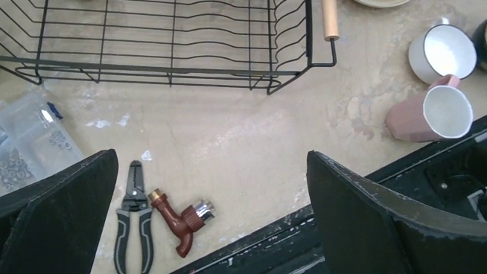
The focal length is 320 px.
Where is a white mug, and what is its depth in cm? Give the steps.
Location: (442, 54)
Endpoints: (409, 58), (474, 47)
Apparent size = √((474 − 409)² + (58 − 47)²) = 66 px
Physical size ≈ 11.5 cm
Depth = focal length × physical size / apparent size = 320 × 11.5 / 66 = 55.8 cm
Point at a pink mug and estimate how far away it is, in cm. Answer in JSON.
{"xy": [432, 118], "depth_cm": 52.2}
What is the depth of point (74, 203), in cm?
10.5
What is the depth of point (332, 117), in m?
0.576
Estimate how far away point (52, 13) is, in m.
0.553
